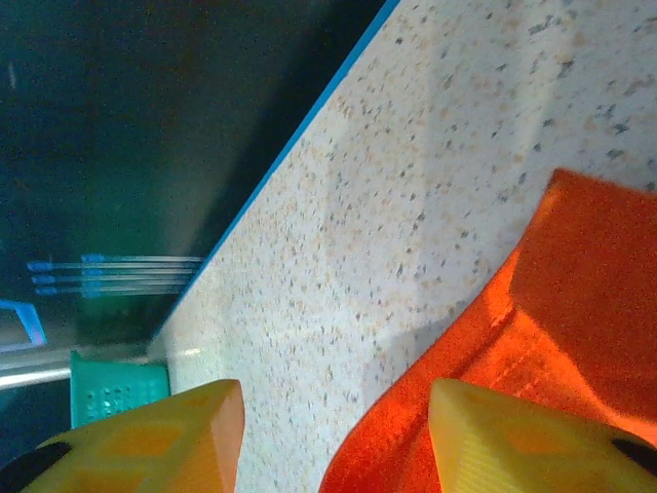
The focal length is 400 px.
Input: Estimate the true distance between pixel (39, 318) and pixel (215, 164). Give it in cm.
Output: 37.5 centimetres
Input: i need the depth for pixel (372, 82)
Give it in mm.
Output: 149 millimetres
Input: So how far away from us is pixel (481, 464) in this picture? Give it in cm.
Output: 6.3 centimetres
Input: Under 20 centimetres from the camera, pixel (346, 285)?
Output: yes
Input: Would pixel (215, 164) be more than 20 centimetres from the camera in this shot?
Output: yes
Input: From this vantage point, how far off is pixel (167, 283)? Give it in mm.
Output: 437 millimetres
